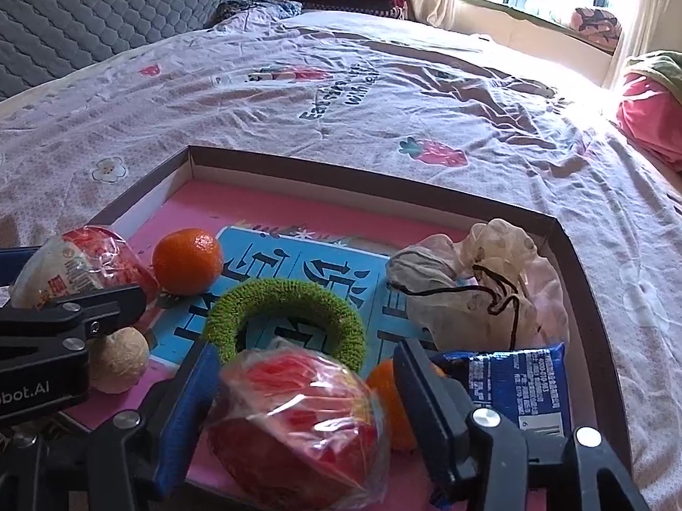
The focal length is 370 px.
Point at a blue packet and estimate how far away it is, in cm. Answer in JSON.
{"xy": [524, 385], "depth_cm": 12.5}
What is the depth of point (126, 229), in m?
0.23
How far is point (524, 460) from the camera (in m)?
0.06
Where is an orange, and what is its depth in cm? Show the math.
Position in the image: (187, 257)
Opposite edges: (181, 229), (193, 294)
Apparent size = sqrt((193 - 181)^2 + (294 - 229)^2) = 66 px
Physical size: about 3.6 cm
Distance from the camera = focal length * physical size / apparent size = 370 * 3.6 / 66 = 20.2 cm
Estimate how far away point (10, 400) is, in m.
0.07
